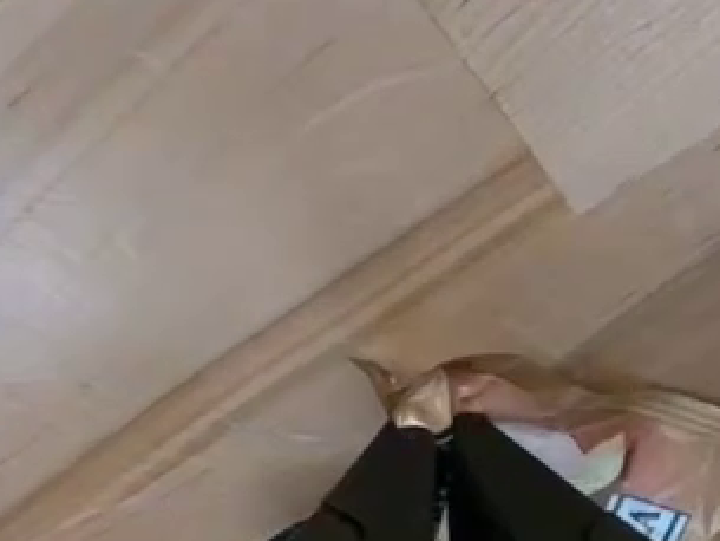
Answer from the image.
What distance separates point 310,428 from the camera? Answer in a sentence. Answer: The camera sees point 310,428 at a depth of 9.5 cm.
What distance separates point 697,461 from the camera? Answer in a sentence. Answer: The camera sees point 697,461 at a depth of 9.6 cm.
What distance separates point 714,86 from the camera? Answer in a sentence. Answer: The camera sees point 714,86 at a depth of 7.0 cm.
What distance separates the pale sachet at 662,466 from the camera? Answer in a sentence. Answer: The camera sees the pale sachet at 662,466 at a depth of 9.7 cm.
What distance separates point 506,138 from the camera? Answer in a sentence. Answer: The camera sees point 506,138 at a depth of 7.3 cm.
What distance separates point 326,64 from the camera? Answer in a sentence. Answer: The camera sees point 326,64 at a depth of 7.0 cm.
